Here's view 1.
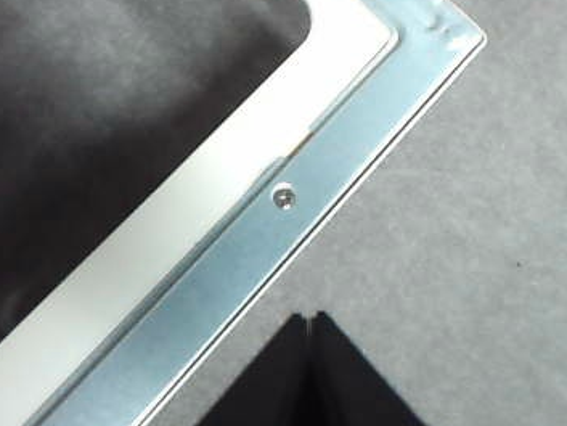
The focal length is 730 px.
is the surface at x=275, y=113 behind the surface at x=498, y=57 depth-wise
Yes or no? no
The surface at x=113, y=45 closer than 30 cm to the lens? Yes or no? yes
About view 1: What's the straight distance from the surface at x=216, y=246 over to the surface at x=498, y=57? 14.8 cm
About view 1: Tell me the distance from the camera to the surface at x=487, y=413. 26.5 cm
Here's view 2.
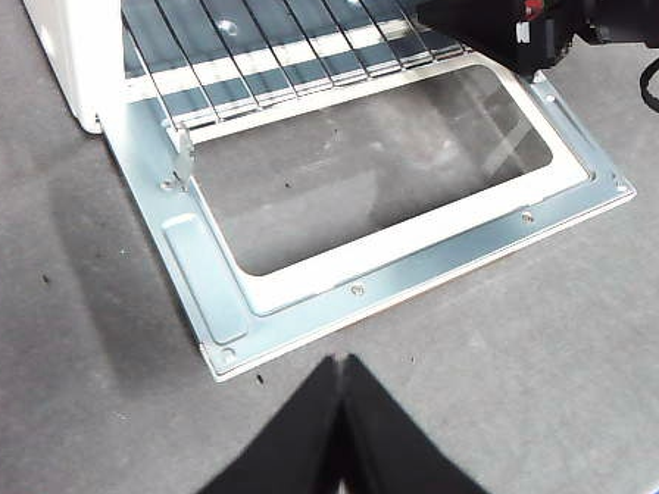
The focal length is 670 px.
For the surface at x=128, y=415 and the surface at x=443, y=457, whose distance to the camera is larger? the surface at x=128, y=415
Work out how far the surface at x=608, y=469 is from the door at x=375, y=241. 18.5 cm
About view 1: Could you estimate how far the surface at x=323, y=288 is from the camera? 25.5 cm
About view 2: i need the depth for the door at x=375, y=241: 36.6 cm
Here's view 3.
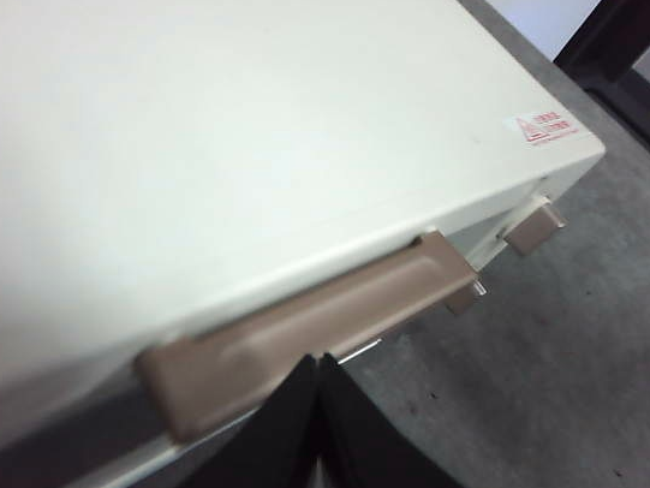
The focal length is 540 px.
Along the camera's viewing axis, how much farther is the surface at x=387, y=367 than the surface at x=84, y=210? 26.2 cm
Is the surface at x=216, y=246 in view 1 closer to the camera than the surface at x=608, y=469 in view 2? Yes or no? yes
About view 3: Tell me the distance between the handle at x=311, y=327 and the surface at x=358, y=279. 3.0 cm
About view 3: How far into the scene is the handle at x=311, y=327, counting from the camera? 17.9 cm
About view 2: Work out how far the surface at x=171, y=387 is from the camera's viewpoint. 34.8 cm
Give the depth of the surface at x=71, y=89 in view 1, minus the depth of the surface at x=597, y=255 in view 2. -21.0 cm
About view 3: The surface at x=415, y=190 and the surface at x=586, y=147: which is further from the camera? the surface at x=586, y=147
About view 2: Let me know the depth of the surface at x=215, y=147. 42.1 cm
